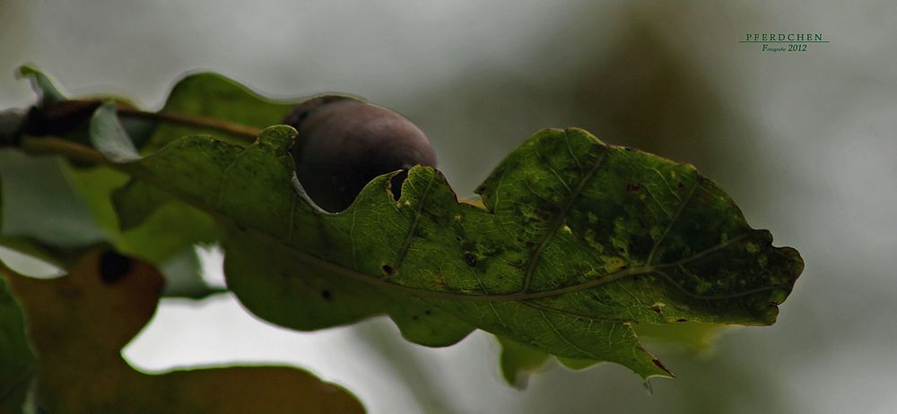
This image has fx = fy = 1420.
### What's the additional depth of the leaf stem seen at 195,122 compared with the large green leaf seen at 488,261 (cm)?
4.1

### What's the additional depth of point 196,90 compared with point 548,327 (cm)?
6.0

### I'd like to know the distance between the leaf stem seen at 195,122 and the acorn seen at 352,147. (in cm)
4.0

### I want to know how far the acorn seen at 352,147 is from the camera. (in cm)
21.2

